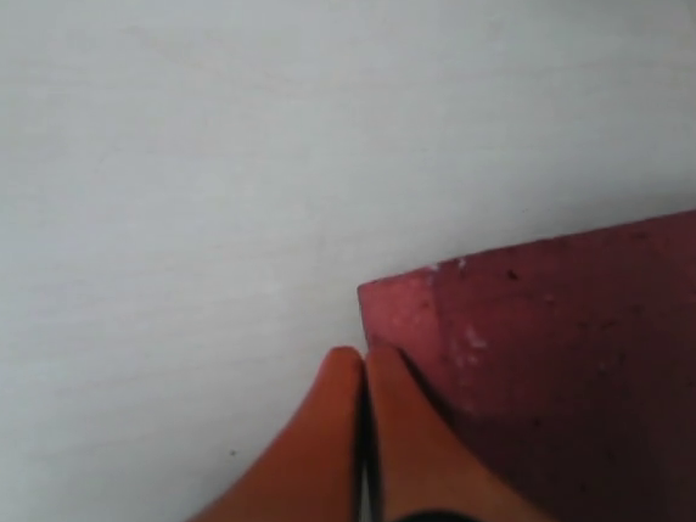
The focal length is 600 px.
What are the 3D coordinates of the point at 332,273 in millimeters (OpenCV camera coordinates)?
(-4, 3, 152)

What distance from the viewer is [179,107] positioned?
14.8 centimetres

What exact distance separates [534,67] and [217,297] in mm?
110

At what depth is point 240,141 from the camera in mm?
151

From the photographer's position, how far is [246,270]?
0.484ft

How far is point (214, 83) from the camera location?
15.1 cm

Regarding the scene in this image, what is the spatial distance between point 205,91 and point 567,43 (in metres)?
0.106

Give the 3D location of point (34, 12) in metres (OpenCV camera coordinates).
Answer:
(-0.075, -0.059, 0.144)

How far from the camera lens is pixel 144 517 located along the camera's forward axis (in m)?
0.137

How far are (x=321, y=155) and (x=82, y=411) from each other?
3.23 inches

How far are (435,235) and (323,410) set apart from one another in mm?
78

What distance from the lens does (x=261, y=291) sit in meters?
0.148

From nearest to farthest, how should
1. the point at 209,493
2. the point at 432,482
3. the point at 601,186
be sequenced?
the point at 432,482, the point at 209,493, the point at 601,186

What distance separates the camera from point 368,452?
0.103m

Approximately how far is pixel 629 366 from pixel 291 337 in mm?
77

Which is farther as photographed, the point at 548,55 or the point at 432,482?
the point at 548,55

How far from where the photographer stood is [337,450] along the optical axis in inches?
3.18

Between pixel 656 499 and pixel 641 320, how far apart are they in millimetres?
30

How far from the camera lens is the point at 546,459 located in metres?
0.098

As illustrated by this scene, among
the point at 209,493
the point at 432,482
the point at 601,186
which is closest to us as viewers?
the point at 432,482

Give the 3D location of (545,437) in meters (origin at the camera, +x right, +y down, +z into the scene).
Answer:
(0.032, 0.029, 0.099)

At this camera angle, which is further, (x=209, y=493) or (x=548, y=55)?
(x=548, y=55)
